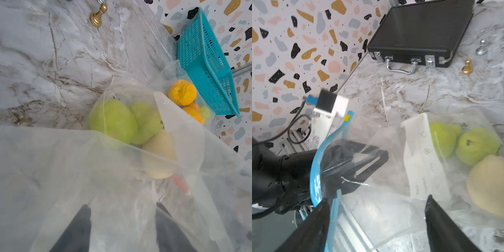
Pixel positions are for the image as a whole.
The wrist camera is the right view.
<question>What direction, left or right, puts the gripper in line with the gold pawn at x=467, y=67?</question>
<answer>right</answer>
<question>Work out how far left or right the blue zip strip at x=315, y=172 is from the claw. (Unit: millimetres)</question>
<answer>left by 78 millimetres</answer>
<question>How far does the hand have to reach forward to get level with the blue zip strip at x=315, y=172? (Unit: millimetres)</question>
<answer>68 millimetres</answer>
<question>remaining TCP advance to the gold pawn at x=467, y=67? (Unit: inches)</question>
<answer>13.3 inches</answer>
